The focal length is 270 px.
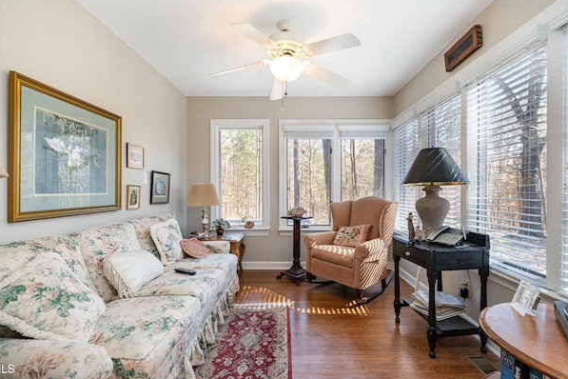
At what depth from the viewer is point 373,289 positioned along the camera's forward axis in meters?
3.31

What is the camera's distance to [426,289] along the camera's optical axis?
3037mm

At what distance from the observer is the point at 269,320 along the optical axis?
2490 mm

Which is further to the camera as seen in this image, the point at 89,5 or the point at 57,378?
the point at 89,5

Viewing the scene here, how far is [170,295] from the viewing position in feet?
6.04

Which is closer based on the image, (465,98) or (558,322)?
(558,322)

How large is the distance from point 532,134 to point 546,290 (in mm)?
971

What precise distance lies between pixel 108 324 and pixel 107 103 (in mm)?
1838

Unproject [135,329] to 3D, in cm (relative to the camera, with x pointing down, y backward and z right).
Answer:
(72, -141, -77)

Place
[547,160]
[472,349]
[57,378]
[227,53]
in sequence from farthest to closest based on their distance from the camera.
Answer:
1. [227,53]
2. [472,349]
3. [547,160]
4. [57,378]

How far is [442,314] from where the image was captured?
210cm

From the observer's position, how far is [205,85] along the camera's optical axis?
3.66 m

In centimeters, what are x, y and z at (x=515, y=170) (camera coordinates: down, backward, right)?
(-13, -187, 164)

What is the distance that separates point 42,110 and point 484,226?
333 centimetres

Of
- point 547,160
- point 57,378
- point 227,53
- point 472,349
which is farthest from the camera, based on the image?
point 227,53

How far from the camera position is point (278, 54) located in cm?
214

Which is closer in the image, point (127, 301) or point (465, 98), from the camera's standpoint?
point (127, 301)

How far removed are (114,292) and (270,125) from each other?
296 centimetres

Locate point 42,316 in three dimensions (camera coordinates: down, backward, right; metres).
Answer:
(0.55, -1.19, -1.06)

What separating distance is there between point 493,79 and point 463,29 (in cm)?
61

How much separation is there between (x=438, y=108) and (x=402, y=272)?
2.24 metres

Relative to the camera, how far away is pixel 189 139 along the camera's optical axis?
4.14 m

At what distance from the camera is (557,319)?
43.2 inches
